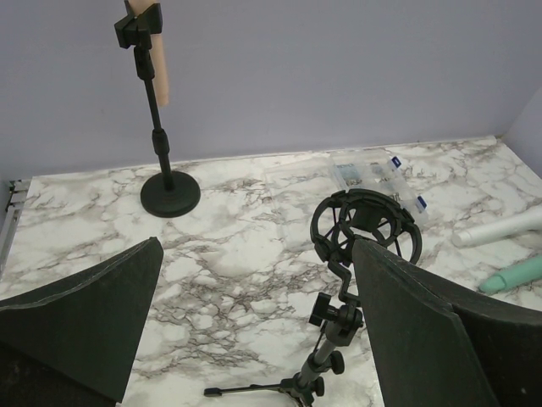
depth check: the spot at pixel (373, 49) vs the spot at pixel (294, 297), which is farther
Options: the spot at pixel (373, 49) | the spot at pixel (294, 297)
the spot at pixel (373, 49)
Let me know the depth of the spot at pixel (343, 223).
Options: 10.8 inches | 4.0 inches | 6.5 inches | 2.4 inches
10.8 inches
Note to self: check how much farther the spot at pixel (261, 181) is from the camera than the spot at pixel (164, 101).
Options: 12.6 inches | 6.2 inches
6.2 inches
